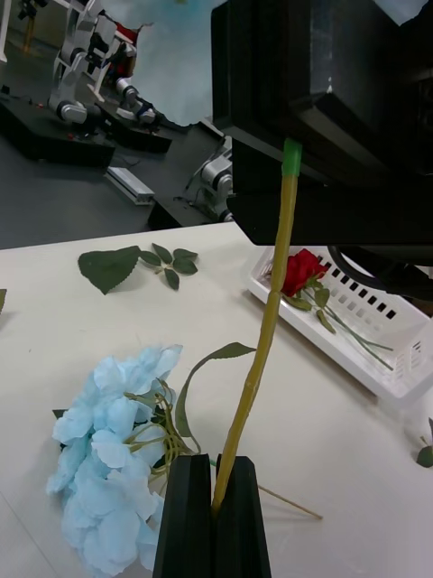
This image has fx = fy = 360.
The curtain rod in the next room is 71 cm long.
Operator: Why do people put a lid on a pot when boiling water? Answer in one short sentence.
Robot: A lid traps heat so the water boils faster.
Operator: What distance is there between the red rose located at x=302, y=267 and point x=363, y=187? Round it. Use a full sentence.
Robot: The red rose located at x=302, y=267 and point x=363, y=187 are 63 centimetres apart.
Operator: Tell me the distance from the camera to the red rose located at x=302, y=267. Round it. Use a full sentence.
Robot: The red rose located at x=302, y=267 is at a depth of 71 centimetres.
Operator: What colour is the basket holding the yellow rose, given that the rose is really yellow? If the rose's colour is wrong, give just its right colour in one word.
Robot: Red
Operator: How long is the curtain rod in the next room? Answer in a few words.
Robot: 71 cm long
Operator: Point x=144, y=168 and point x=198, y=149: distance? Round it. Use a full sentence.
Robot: A string stretched from point x=144, y=168 to point x=198, y=149 would measure 200 centimetres.
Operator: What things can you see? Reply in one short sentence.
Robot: I can see pale blue flowers, a red rose in a white basket, green leaves, a table, a brownish-yellow stem with a green end, and robot arms in the background.
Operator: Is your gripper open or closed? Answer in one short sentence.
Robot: My gripper looks closed, with its two black fingers together around a stem.
